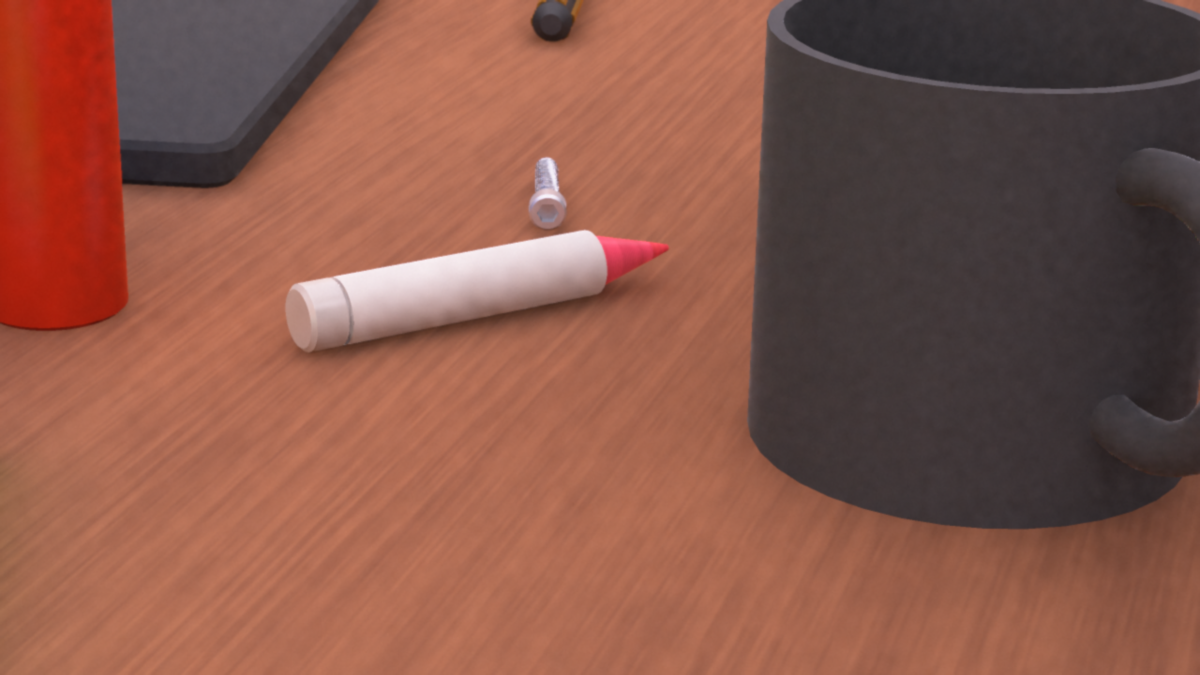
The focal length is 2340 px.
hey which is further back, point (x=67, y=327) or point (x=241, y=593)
Point (x=67, y=327)
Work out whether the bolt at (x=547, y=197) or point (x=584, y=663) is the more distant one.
The bolt at (x=547, y=197)
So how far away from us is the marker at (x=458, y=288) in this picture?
510 millimeters
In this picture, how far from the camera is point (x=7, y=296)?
507 millimeters
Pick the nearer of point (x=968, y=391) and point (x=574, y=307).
Point (x=968, y=391)
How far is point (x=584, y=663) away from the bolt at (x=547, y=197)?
212 millimeters
